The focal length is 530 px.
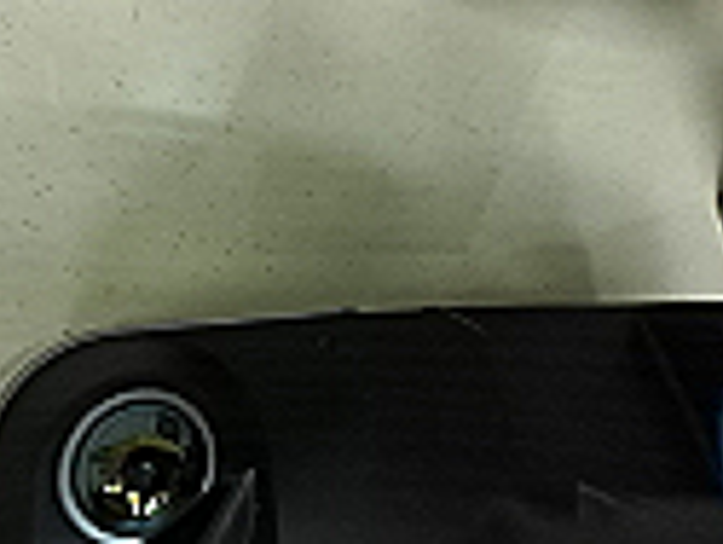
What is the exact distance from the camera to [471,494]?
238 mm

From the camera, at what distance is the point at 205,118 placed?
563 mm

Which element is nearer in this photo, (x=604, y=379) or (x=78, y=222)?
(x=604, y=379)

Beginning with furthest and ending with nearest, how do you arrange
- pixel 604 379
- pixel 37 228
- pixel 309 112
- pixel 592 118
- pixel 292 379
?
pixel 592 118
pixel 309 112
pixel 37 228
pixel 604 379
pixel 292 379

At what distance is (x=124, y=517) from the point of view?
0.173 meters

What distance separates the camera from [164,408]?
0.625 ft

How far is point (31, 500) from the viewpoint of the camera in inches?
6.74

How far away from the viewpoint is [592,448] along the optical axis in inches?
12.78

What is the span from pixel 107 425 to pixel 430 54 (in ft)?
2.270

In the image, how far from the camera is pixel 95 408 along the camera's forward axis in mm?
179

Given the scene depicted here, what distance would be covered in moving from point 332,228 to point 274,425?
39.1cm

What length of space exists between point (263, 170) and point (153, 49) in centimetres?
17.8

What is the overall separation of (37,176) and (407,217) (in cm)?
39.5

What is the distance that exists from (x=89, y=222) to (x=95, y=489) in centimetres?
37.0

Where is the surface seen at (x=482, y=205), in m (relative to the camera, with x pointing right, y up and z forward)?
(0.158, 0.087, 0.698)

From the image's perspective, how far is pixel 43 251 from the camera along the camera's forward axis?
0.457 m

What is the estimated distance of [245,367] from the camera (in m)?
0.219

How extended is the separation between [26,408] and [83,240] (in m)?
0.334

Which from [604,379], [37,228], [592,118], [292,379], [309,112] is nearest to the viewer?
[292,379]

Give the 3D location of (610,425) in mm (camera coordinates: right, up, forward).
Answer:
(155, -96, 339)

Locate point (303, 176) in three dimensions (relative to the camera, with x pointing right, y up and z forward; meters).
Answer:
(-0.066, 0.109, 0.594)

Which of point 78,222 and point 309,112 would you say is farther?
point 309,112

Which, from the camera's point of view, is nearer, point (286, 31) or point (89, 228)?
point (89, 228)
